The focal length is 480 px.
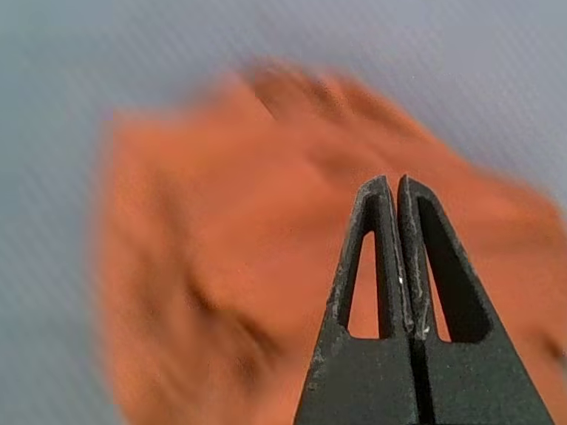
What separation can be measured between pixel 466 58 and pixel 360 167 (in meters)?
0.101

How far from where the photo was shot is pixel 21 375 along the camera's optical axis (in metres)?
0.276

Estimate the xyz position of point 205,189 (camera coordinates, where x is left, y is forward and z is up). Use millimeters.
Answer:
(41, 263, 13)

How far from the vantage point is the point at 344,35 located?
28.9 centimetres

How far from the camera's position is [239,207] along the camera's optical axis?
258 millimetres

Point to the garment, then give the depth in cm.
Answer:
[208, 242], 25.6 cm

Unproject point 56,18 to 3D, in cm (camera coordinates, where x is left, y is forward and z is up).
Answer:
(13.8, 30.8, 12.0)

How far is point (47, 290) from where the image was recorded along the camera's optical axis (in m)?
0.282

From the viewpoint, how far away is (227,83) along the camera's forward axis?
289mm

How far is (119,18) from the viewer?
0.997 ft

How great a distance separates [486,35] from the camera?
0.278m

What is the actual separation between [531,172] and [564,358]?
10.7cm

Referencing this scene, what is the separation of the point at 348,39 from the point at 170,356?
8.22 inches

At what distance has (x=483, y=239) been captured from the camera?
244 millimetres

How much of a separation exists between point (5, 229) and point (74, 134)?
0.065 metres
